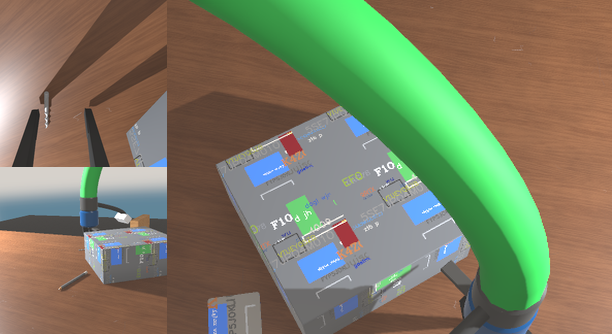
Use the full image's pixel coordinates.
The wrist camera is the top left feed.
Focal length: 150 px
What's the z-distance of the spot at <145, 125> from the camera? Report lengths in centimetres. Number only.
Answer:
15.2
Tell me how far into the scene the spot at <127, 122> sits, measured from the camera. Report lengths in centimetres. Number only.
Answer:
16.9
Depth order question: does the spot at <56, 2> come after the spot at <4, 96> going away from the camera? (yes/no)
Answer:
No.
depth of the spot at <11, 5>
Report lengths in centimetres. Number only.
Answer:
7.7
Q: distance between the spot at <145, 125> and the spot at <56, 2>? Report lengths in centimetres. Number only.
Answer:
13.8
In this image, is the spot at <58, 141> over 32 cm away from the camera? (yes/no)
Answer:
No.
